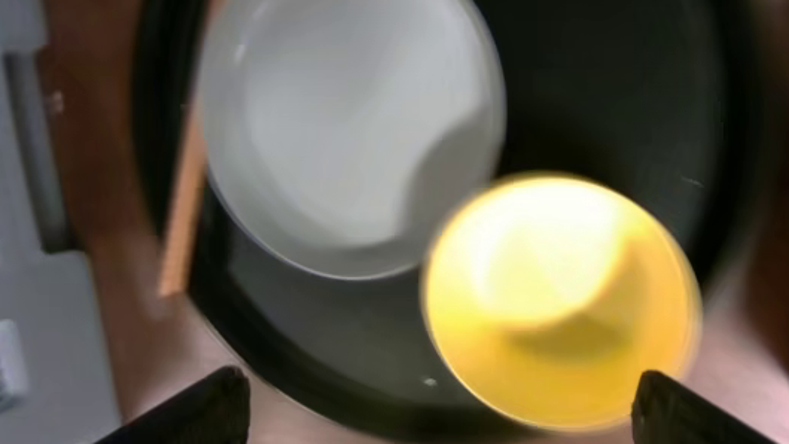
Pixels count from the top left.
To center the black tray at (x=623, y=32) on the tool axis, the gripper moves 8.8 cm to the right and 5.6 cm up.
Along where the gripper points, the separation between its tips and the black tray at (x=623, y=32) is 17.7 cm.
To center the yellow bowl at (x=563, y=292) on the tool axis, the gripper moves 6.7 cm to the right and 7.5 cm down.
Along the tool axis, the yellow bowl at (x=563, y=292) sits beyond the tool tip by 15.0 cm.
